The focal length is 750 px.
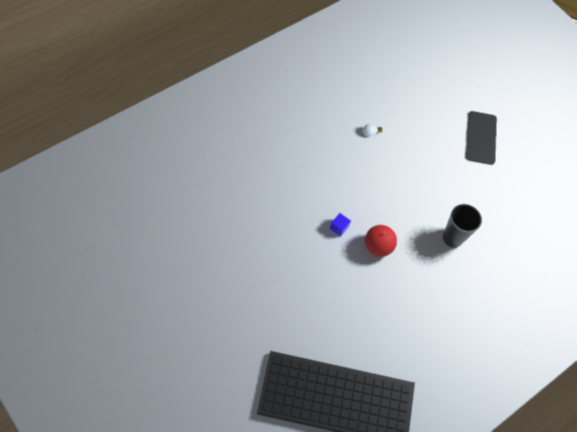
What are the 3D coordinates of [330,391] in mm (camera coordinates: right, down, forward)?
(83, 349, 1501)

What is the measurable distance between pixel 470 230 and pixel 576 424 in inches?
35.23

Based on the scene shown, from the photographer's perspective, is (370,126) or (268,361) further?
(370,126)

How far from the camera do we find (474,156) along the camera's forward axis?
1806 mm

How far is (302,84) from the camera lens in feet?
6.125

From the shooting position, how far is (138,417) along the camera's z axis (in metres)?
1.459

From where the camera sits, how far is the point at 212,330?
1.553 m

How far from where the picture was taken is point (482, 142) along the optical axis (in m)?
1.827

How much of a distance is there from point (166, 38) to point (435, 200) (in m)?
1.378

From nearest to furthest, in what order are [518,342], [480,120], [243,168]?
[518,342] → [243,168] → [480,120]

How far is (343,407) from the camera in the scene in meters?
1.489

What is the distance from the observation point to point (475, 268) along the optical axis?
1677mm

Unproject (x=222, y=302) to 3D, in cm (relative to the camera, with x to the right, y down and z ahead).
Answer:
(-13.9, 18.3, 158.3)

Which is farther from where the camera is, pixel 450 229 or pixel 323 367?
pixel 450 229

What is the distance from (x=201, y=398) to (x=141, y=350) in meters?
0.157

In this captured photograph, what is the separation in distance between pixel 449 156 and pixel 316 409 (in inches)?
27.58

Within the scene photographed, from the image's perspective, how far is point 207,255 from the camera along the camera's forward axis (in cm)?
163.0

